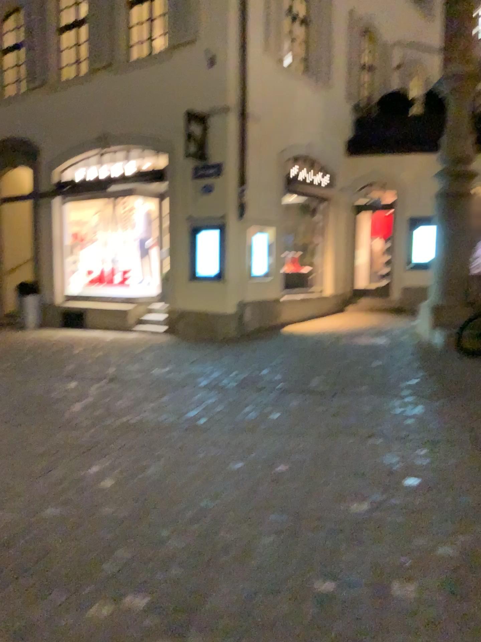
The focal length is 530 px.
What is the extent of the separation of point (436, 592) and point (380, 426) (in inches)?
91.5

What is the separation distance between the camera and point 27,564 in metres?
2.34

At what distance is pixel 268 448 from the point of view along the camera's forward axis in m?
3.90

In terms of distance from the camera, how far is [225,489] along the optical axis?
124 inches

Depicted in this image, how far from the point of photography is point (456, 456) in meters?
3.67

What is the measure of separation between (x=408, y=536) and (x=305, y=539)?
50 cm

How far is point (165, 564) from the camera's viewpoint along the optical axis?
2.32 m

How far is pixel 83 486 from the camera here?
318 cm

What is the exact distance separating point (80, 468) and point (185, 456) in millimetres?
709

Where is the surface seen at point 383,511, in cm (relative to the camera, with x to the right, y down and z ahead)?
(76, 105, 283)

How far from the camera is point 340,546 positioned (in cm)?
247

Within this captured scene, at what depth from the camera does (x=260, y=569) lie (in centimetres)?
229

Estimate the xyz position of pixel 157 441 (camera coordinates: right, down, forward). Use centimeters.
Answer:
(-63, 98, 410)

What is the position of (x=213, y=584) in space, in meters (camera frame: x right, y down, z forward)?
(-0.11, 1.10, 2.18)

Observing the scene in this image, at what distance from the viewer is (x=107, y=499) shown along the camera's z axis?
2998mm
